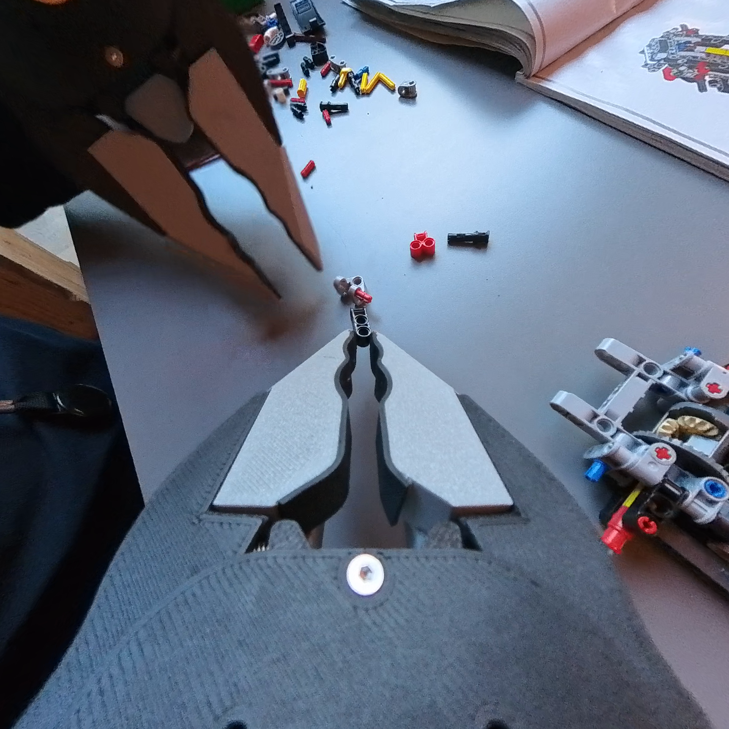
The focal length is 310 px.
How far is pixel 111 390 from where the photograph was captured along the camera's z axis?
239 millimetres

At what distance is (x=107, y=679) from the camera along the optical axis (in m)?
0.04

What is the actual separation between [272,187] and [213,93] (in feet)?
0.13

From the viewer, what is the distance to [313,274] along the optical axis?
0.674ft

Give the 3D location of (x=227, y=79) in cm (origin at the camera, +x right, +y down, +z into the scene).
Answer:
(-5.9, -12.3, 13.2)

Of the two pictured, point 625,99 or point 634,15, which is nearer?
point 625,99

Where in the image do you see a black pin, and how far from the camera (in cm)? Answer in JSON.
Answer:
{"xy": [468, 239], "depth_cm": 18.5}

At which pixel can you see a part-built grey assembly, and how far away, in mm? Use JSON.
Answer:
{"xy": [650, 442], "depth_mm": 117}

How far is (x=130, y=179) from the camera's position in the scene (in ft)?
0.45

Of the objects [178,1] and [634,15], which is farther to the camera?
[634,15]

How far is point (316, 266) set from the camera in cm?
18.4

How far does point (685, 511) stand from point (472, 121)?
262 mm

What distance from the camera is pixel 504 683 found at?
0.129 feet

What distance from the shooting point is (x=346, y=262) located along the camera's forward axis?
0.20 m

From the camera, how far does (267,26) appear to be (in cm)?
34.0

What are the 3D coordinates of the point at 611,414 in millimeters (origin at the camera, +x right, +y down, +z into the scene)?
(100, 20, 124)

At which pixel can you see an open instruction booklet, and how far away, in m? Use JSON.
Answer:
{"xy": [591, 59], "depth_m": 0.218}

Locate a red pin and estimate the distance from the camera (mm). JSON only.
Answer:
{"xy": [366, 299], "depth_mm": 176}

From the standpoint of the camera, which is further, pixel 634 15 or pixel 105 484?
pixel 634 15

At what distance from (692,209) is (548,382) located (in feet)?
0.42

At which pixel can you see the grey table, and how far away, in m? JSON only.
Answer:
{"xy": [513, 276], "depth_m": 0.174}

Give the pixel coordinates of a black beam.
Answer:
(361, 325)

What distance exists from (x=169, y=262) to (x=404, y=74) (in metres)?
0.26
